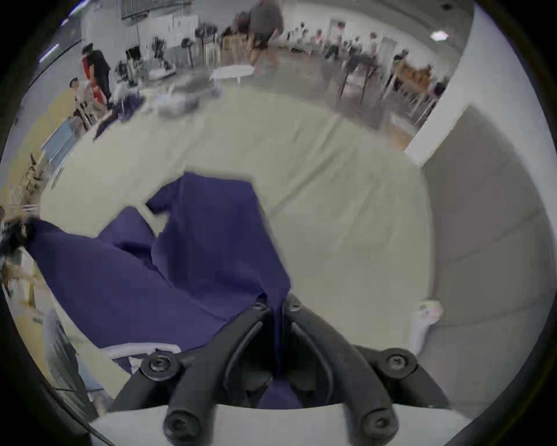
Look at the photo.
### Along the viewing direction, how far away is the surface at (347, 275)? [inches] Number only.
11.0

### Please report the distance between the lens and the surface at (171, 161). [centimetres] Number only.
35.5

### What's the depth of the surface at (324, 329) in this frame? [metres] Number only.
0.066

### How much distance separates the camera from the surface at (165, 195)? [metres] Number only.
0.281

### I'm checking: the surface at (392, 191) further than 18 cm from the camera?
Yep

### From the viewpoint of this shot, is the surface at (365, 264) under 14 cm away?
Nope

